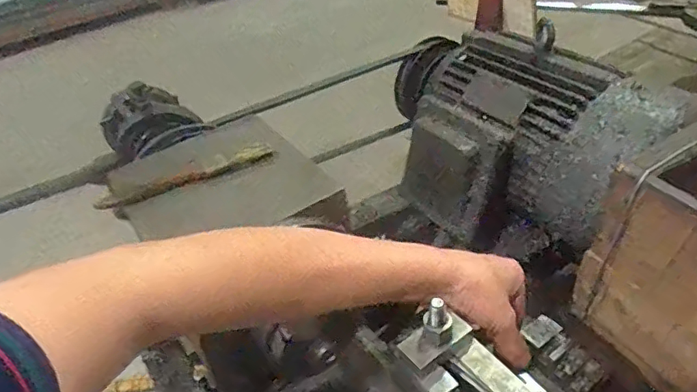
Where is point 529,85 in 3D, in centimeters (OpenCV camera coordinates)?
(19.5, -11.9, 57.5)

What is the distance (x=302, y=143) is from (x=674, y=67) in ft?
3.104

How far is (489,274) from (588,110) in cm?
22.7

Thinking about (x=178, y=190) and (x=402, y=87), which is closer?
(x=178, y=190)

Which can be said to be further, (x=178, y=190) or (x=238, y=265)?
(x=178, y=190)

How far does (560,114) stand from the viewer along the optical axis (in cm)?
55.3

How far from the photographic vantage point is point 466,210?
0.587 meters

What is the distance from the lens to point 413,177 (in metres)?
0.671

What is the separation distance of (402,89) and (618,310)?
0.446 m

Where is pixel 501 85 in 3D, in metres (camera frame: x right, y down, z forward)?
(0.170, -0.124, 0.593)

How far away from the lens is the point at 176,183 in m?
0.468

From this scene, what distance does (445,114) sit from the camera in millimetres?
579

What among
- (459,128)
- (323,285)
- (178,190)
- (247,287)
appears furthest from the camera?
(459,128)

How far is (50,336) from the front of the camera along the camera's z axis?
0.819 feet

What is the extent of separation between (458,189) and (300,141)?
9.43 inches

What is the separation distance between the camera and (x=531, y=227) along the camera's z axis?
23.24 inches

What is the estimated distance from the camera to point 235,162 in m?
0.481

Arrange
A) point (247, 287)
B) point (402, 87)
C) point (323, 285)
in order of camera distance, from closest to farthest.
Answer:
1. point (247, 287)
2. point (323, 285)
3. point (402, 87)

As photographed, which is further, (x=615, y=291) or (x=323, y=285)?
(x=615, y=291)

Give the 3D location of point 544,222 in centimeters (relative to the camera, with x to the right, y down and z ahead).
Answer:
(21.2, 2.9, 57.8)

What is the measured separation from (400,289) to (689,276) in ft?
0.622

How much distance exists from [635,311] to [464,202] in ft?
0.722

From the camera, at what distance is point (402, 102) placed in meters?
0.767
